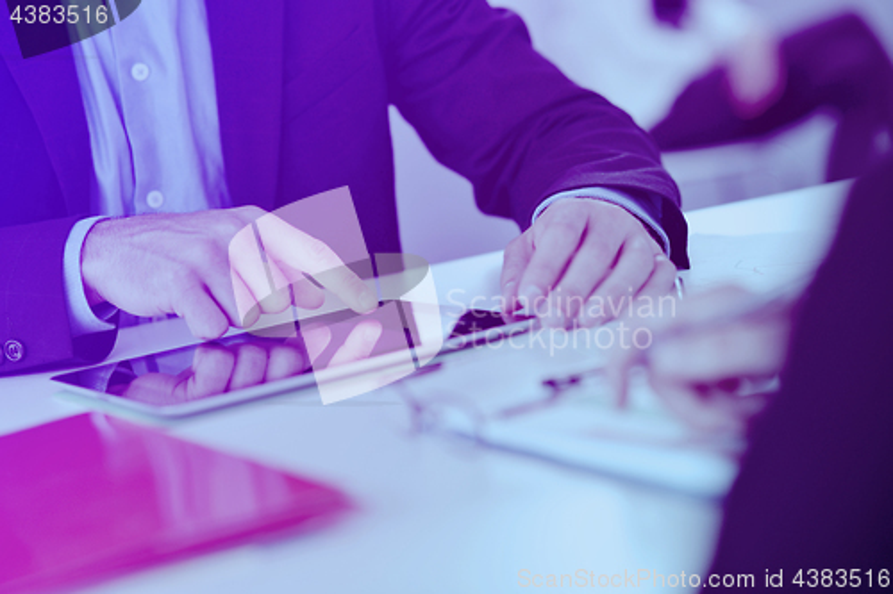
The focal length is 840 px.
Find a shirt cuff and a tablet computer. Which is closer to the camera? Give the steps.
Shirt cuff: pixel (613, 200), depth ≈ 54.2 cm
Tablet computer: pixel (279, 363), depth ≈ 41.7 cm
Compare the depths: 41.7 < 54.2
Closer to the camera: tablet computer
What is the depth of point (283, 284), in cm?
50.2
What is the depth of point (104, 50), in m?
0.731
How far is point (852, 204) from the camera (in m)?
0.215
